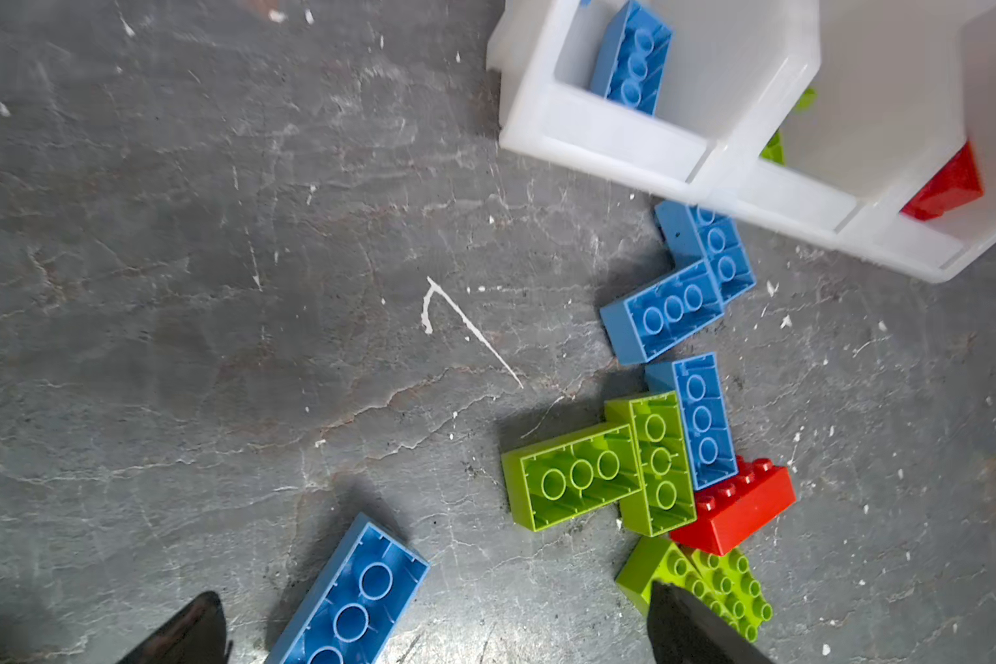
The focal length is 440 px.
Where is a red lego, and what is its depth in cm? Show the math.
Position in the image: (751, 498)
Opposite edges: (682, 545), (784, 467)
Apparent span = √((784 - 682)² + (545 - 467)²) = 128 px
True span ≈ 7.0 cm
Distance = focal length × true span / apparent span = 440 × 7.0 / 128 = 24.1 cm
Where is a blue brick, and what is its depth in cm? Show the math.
Position in the image: (330, 645)
Opposite edges: (304, 599), (384, 645)
Apparent span = √((384 - 304)² + (645 - 599)²) = 92 px
True span ≈ 3.5 cm
Distance = focal length × true span / apparent span = 440 × 3.5 / 92 = 16.7 cm
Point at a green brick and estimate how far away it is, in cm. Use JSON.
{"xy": [573, 474], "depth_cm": 21.2}
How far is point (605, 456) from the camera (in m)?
0.217
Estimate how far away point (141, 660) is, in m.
0.071
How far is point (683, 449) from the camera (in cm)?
22.5
